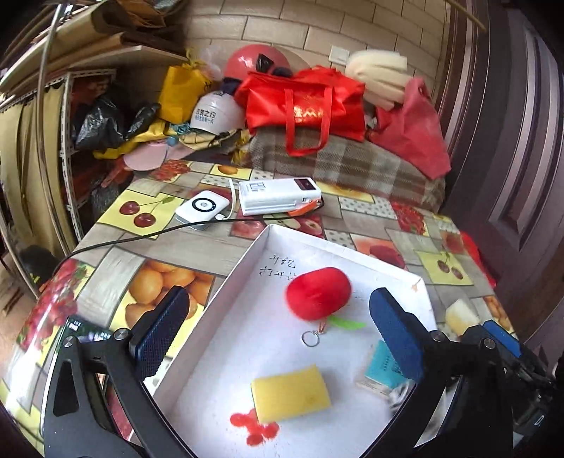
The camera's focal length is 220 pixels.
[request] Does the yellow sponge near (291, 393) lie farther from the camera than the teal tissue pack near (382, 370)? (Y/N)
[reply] N
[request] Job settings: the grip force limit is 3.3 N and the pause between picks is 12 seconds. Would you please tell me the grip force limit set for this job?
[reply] The grip force limit is 3.3 N.
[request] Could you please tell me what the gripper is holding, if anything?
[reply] The gripper doesn't appear to be holding anything.
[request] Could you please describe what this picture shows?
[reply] A gripper's dark fingers reach over a shallow white container with a few small items in it, on a table covered with a fruit-patterned cloth, with bags and caps piled up behind.
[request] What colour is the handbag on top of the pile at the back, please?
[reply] The handbag is red.
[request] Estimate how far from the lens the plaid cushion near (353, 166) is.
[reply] About 0.659 m
